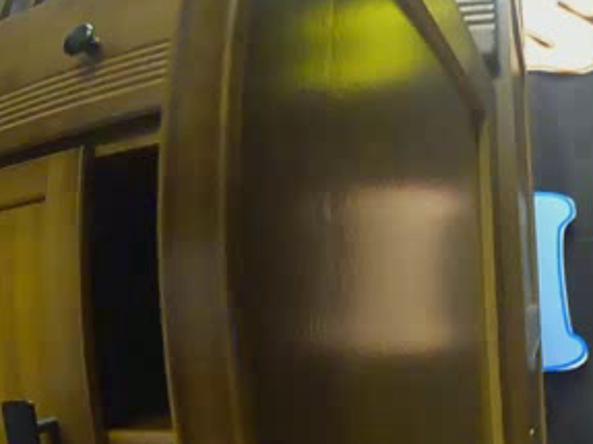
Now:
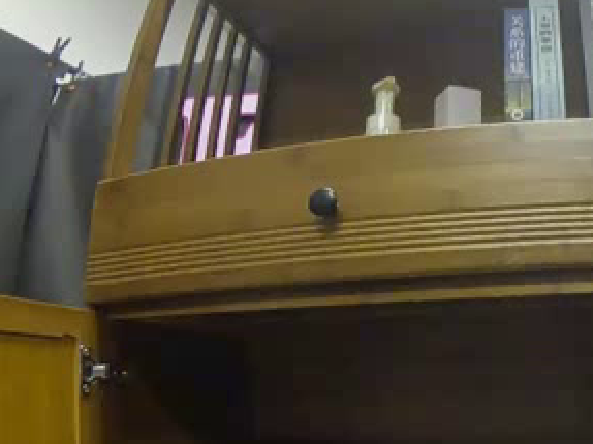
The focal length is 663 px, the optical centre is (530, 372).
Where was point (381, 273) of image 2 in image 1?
[136, 110]
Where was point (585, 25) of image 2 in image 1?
out of view
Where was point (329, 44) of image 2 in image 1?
out of view
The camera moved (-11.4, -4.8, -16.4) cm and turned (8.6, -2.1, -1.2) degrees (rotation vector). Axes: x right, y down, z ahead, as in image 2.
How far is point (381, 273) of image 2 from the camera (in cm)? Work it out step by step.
In image 1: (136, 110)
Lens distortion: too large to triangulate
Depth by eye ~ 54.1 cm
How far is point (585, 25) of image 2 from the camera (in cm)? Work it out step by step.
In image 1: out of view, so can't triangulate
Depth by eye ~ 69.1 cm
